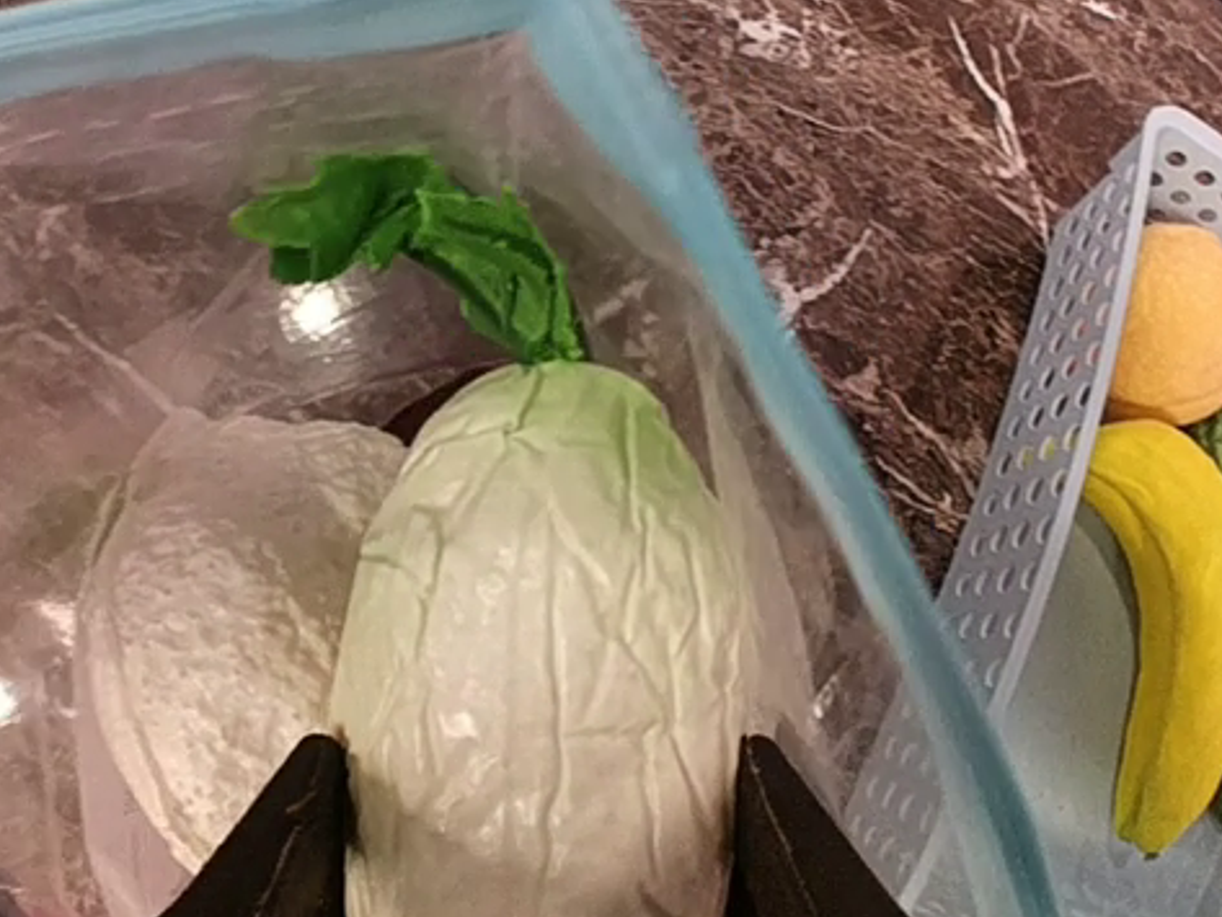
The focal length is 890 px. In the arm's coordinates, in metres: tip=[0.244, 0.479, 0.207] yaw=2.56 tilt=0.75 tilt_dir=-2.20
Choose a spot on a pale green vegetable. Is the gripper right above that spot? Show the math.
Pale green vegetable: pixel (538, 698)
Going straight down, the gripper lands at: (537, 781)
Error right in the picture ≈ -0.001 m
Error up in the picture ≈ 0.012 m
Picture right, in the arm's axes = (cos(yaw), sin(yaw)) = (cos(2.56), sin(2.56)) = (-0.836, 0.549)
Picture up, in the arm's axes = (-sin(yaw), cos(yaw)) = (-0.549, -0.836)
Move = error right * picture right + error up * picture up = -0.001 * (-0.836, 0.549) + 0.012 * (-0.549, -0.836) = (-0.006, -0.011) m
Target = tip + move = (0.244, 0.479) + (-0.006, -0.011) = (0.238, 0.468) m
Distance to move = sqrt((-0.006)^2 + (-0.011)^2) = 0.013 m
Lined up (within 0.02 m)? 0.013 < 0.02, so yes
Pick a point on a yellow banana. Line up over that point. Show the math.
Yellow banana: pixel (1174, 512)
Going straight down, the gripper lands at: (537, 781)
Error right in the picture ≈ 0.215 m
Error up in the picture ≈ 0.035 m
Picture right, in the arm's axes = (cos(yaw), sin(yaw)) = (cos(2.56), sin(2.56)) = (-0.836, 0.549)
Picture up, in the arm's axes = (-sin(yaw), cos(yaw)) = (-0.549, -0.836)
Move = error right * picture right + error up * picture up = 0.215 * (-0.836, 0.549) + 0.035 * (-0.549, -0.836) = (-0.199, 0.089) m
Target = tip + move = (0.244, 0.479) + (-0.199, 0.089) = (0.045, 0.568) m
Distance to move = sqrt((-0.199)^2 + 0.089^2) = 0.218 m
Lined up to begin with (within 0.02 m)? 0.218 >= 0.02, so no
